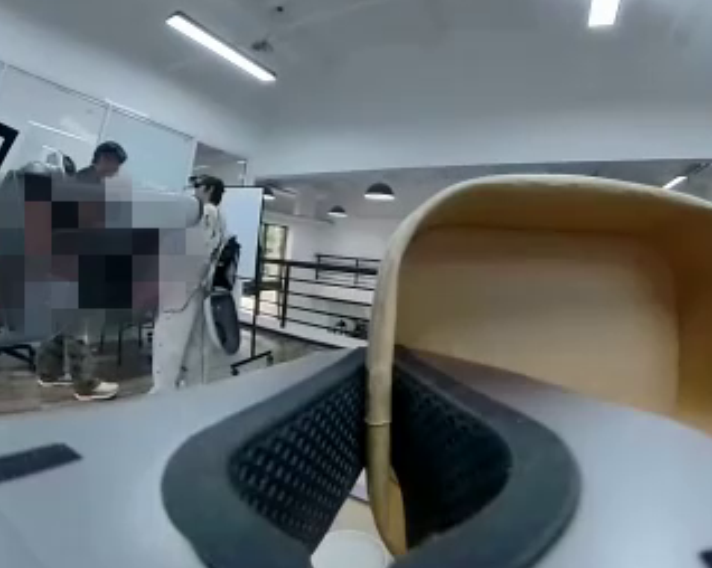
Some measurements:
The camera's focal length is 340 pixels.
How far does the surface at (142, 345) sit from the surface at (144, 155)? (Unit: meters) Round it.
About 2.07 m, straight-line.
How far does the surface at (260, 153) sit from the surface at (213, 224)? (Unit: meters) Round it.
About 2.60 m, straight-line.
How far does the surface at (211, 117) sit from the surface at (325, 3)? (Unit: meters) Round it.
About 2.12 m, straight-line.
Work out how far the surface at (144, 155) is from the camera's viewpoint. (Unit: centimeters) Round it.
Looks like 335 cm.
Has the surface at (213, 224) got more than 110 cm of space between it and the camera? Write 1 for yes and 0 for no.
1
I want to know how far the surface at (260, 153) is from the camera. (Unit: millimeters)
Maybe 4616 mm.
